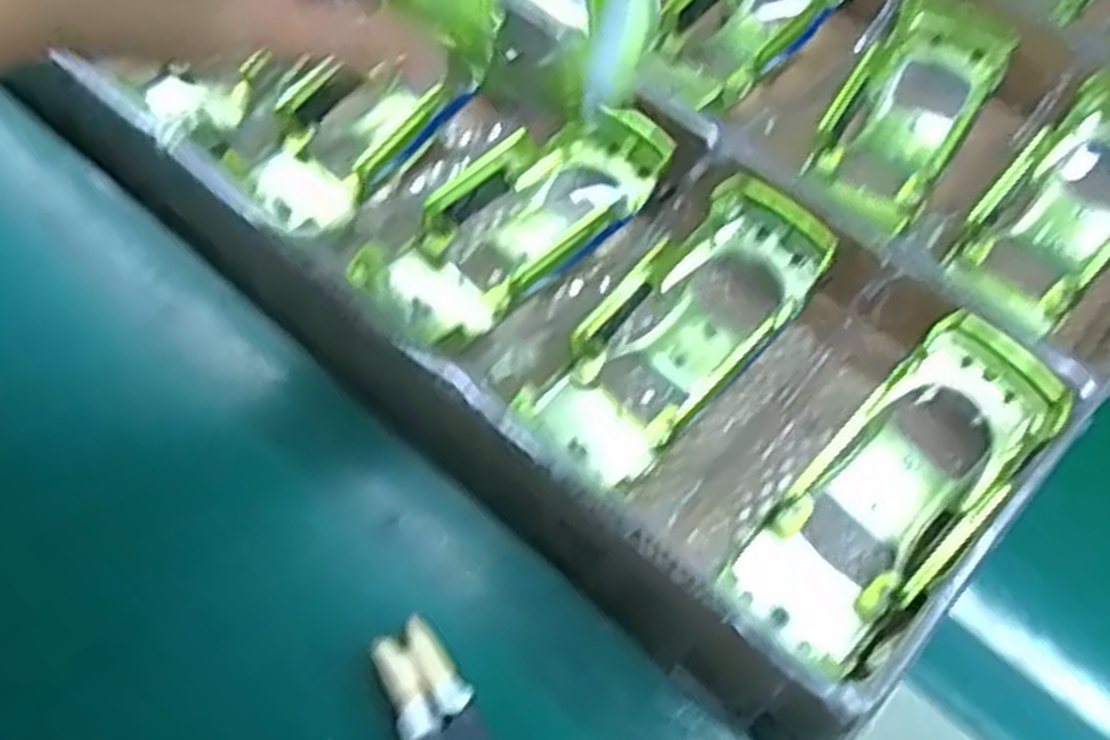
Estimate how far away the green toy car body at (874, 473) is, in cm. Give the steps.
Endpoints: (1019, 343), (780, 644)
Real size ≈ 13.2 cm
Size in pixels = √((1019 − 780)² + (644 − 343)²) = 384 px
Focal length ≈ 1030 px
Depth = focal length × real size / size in pixels = 1030 × 13.2 / 384 = 35.4 cm
